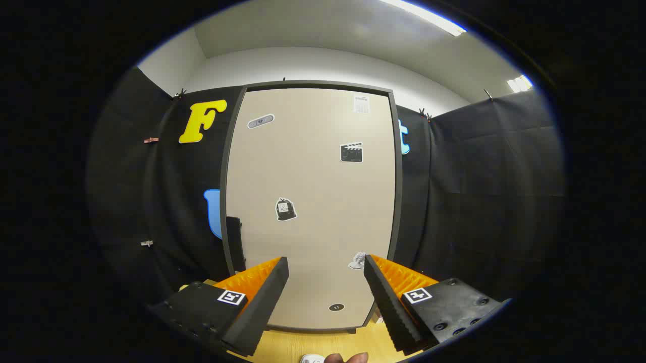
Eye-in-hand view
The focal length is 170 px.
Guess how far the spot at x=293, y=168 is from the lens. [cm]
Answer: 30.9 cm
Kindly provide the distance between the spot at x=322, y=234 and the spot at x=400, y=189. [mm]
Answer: 191 mm
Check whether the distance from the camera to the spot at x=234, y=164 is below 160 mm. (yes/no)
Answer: No
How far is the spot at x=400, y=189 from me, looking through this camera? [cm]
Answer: 32.1 cm
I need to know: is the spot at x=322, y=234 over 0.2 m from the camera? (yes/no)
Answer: Yes
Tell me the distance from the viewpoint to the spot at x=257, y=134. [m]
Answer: 0.308 m
